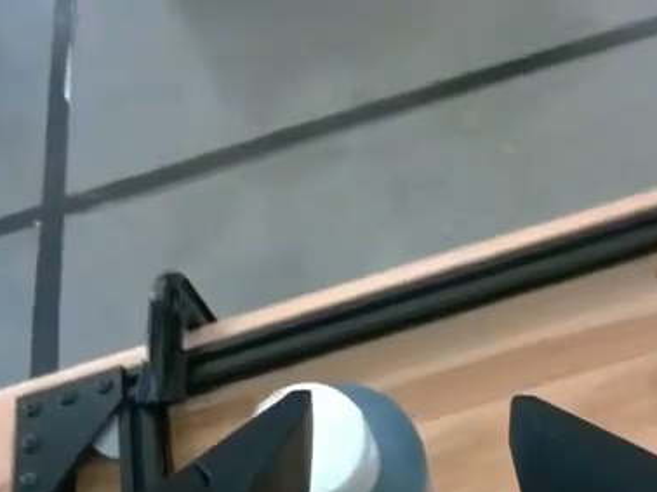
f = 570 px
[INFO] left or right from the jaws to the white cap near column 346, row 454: left
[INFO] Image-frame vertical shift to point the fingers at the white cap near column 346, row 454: down
